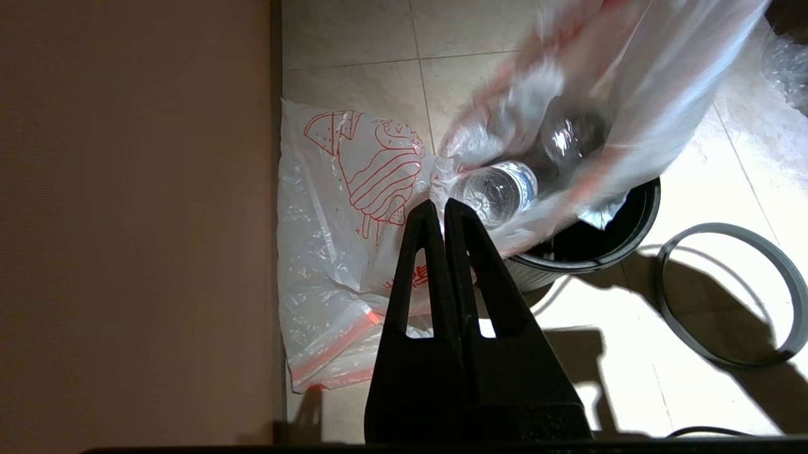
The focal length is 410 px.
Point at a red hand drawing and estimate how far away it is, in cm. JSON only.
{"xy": [380, 185], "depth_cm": 61.9}
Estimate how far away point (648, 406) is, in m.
0.671
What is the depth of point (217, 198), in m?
0.421
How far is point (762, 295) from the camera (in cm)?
73.0
